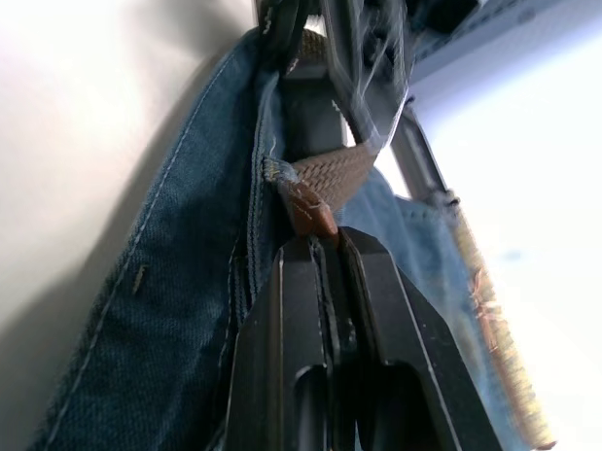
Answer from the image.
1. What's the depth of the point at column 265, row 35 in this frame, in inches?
In this image, the depth of the point at column 265, row 35 is roughly 7.5 inches.
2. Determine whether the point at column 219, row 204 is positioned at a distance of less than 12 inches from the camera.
Yes.
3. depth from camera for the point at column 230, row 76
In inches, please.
The point at column 230, row 76 appears at a camera distance of 6.8 inches.
